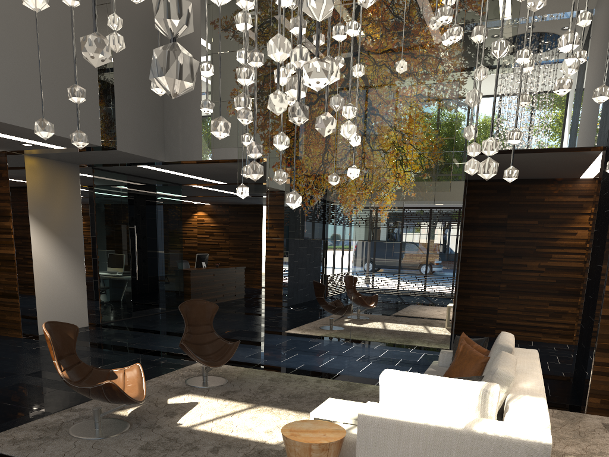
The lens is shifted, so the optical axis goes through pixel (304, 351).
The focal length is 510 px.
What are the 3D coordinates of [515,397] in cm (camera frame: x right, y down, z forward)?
(136, 30, 332)

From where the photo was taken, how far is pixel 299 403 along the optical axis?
5.27m

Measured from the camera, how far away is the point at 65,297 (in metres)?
8.83

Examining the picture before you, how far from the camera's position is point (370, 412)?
297 cm

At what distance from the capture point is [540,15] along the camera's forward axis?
19.3 ft

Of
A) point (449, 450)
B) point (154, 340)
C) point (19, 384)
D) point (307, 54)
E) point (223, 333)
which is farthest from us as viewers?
point (223, 333)

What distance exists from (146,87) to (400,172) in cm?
423

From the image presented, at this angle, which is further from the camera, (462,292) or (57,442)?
(462,292)

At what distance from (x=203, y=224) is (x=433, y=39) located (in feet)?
44.5

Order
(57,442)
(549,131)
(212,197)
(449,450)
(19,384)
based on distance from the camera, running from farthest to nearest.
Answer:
(212,197), (549,131), (19,384), (57,442), (449,450)

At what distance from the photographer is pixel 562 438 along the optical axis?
4.50 meters

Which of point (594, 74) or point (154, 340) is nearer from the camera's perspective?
point (594, 74)

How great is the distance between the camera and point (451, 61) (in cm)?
549

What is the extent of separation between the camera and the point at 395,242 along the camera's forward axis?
275 inches

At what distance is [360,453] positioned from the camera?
3.01 metres

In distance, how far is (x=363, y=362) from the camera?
718 centimetres

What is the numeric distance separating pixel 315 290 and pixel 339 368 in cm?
136

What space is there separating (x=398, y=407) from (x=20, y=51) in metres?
5.83

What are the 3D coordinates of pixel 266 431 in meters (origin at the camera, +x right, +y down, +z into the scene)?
(-0.33, 0.69, 4.46)

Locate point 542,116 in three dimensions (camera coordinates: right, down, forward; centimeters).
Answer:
(280, -278, 605)

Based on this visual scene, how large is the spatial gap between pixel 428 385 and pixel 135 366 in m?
2.72

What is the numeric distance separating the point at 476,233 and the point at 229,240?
10.4 m

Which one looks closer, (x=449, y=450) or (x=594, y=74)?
(x=449, y=450)
